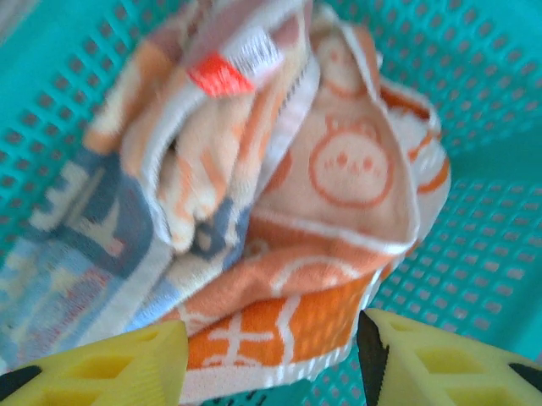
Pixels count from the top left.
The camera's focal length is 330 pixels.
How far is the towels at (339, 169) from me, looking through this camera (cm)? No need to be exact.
Approx. 18 cm

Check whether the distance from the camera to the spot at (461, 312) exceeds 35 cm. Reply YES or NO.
NO

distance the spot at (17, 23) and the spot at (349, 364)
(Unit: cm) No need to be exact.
Approx. 25 cm

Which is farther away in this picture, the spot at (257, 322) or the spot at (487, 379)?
The spot at (257, 322)

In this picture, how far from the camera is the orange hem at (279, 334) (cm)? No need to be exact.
Approx. 18 cm

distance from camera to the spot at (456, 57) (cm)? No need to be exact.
Approx. 19 cm

